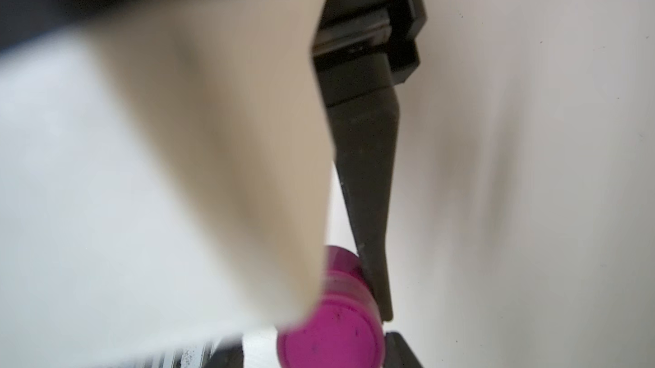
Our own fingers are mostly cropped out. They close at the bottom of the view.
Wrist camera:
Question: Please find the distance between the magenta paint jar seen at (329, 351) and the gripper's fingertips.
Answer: 0.3 inches

